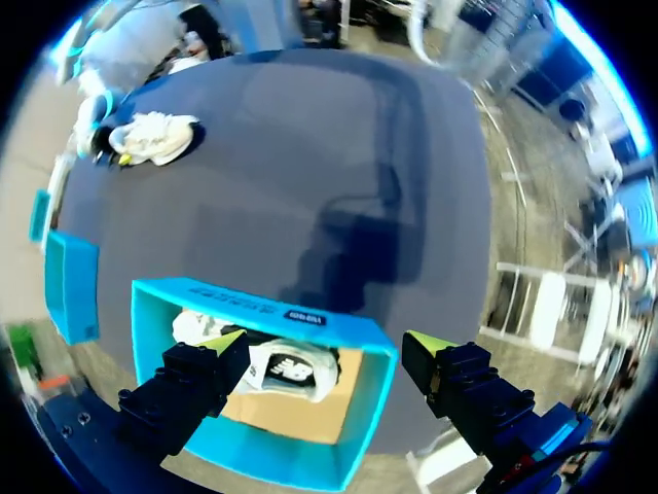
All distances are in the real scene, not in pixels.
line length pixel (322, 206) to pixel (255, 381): 291mm.
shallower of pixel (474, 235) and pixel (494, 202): Pixel (474, 235).
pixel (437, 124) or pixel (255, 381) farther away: Pixel (437, 124).
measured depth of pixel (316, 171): 373mm.
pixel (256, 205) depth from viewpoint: 370mm.
